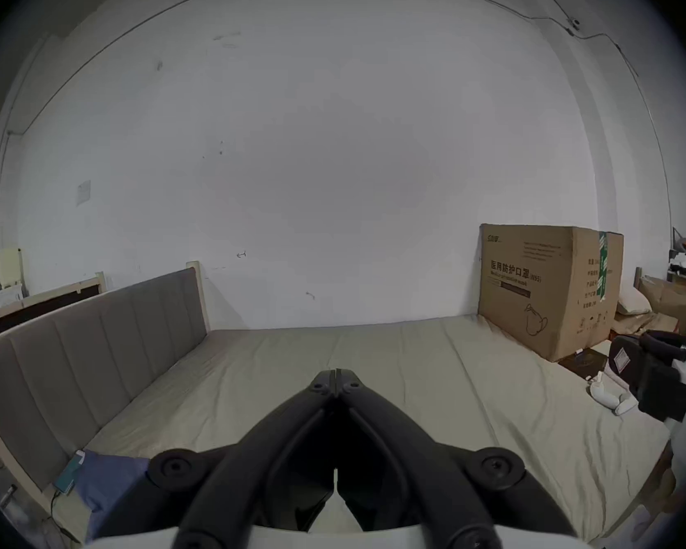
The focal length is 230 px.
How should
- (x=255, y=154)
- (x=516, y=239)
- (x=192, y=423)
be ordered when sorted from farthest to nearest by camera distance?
(x=255, y=154)
(x=516, y=239)
(x=192, y=423)

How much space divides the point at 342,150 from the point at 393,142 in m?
0.26

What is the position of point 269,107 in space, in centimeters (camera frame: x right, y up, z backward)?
(-36.5, 84.7, -94.5)

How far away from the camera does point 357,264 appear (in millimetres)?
1114

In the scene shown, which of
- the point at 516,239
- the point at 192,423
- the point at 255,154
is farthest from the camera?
the point at 255,154

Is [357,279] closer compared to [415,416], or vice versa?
[415,416]

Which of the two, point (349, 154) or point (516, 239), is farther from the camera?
point (349, 154)

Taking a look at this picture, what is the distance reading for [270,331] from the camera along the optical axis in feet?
3.61

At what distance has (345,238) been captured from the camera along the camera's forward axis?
1090 mm

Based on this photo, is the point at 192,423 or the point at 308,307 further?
the point at 308,307

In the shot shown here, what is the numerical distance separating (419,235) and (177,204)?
1.27 m

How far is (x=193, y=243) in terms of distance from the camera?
1.04 metres

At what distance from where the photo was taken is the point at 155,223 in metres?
1.01

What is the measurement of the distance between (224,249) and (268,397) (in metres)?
0.77

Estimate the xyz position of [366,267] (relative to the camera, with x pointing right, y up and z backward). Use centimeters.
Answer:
(11.1, 3.2, -111.9)

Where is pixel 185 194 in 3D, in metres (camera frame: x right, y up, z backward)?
(-0.822, 0.421, -0.996)

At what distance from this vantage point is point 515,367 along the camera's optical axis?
626mm

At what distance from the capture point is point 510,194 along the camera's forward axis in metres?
1.08

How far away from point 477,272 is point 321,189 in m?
0.93

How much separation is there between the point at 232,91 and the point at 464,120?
126.3 centimetres

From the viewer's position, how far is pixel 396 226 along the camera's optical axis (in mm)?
1092

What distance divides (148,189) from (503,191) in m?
2.01

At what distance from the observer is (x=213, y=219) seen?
1.03 metres
